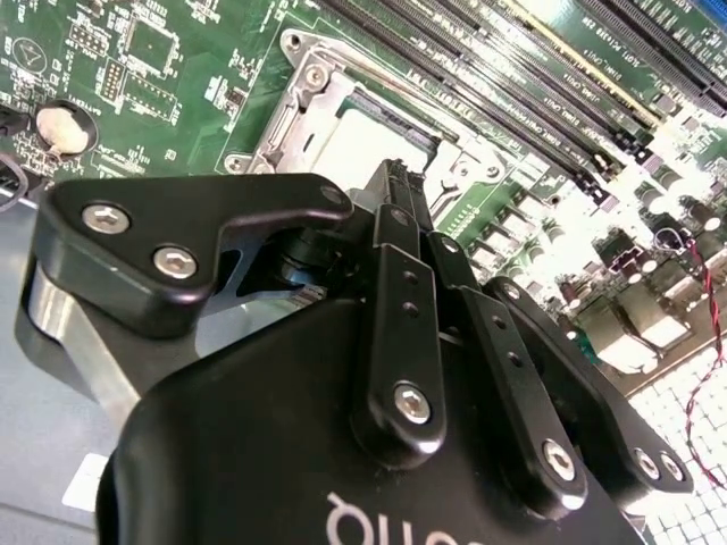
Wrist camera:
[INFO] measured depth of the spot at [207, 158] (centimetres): 20
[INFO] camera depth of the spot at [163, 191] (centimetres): 9
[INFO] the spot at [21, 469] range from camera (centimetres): 14
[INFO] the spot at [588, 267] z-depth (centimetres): 22
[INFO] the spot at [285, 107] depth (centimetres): 17
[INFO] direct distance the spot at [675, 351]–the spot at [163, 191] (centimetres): 23
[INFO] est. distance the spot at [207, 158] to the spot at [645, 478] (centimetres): 19
